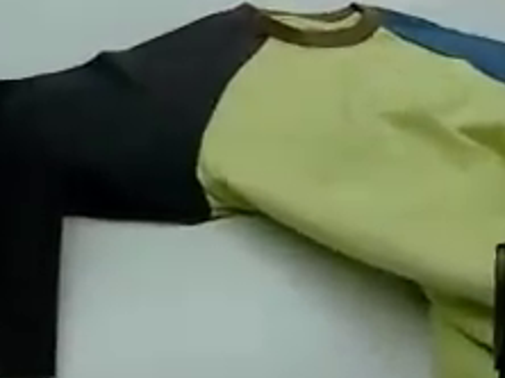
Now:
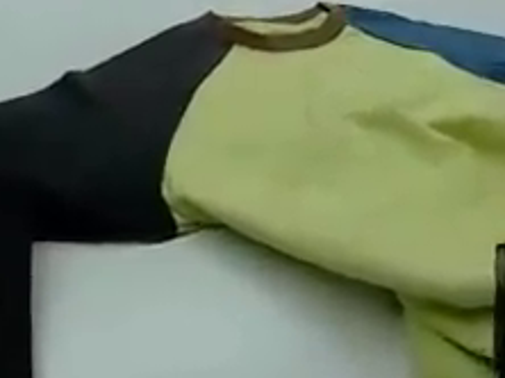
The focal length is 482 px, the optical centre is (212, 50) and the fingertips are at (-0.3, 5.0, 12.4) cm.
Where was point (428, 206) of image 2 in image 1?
[456, 206]
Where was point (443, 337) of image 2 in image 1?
[465, 334]
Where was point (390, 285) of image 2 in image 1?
[418, 280]
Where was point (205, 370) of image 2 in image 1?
[232, 353]
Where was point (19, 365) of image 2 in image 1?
[42, 339]
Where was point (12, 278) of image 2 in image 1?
[40, 252]
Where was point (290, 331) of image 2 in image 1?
[316, 320]
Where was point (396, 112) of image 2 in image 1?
[428, 115]
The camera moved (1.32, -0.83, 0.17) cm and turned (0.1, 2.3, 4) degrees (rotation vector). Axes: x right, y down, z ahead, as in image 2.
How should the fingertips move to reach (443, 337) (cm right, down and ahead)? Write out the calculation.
In image 1: (465, 334)
Lens distortion: large, but it mostly cancels out here
Without the rotation = (465, 334) rotated by (-0.1, -2.3, -4) degrees = (460, 312)
Disparity in y = 312 - 337 = -25 px
Pixels from centre = 312 - 50 = 262 px
Depth = (focal length * move down - pixels from centre * move ahead) / disparity = (482 * (-0.83) - 262 * 0.17) / (-25) = (-400.06 - 44.54) / (-25) = -444.6 / (-25) = 17.8 cm
Right of the camera: about 10.9 cm
Down from the camera: about 13.5 cm
From the fingertips = (right, down, depth) - fingertips = (10.9, 13.5, 17.8) - (-0.3, 5.0, 12.4) = (11.2, 8.5, 5.4) cm
Between the fingers? no
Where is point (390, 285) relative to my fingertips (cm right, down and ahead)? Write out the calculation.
In image 1: (418, 280)
Lens distortion: large, but it mostly cancels out here
Without the rotation = (418, 280) rotated by (-0.1, -2.3, -4) degrees = (411, 263)
Disparity in y = 263 - 285 = -22 px
Pixels from centre = 263 - 50 = 213 px
Depth = (focal length * move down - pixels from centre * move ahead) / disparity = (482 * (-0.83) - 213 * 0.17) / (-22) = (-400.06 - 36.21) / (-22) = -436.27 / (-22) = 19.8 cm
Right of the camera: about 8.4 cm
Down from the camera: about 11.2 cm
From the fingertips = (right, down, depth) - fingertips = (8.4, 11.2, 19.8) - (-0.3, 5.0, 12.4) = (8.7, 6.2, 7.4) cm
Between the fingers? no
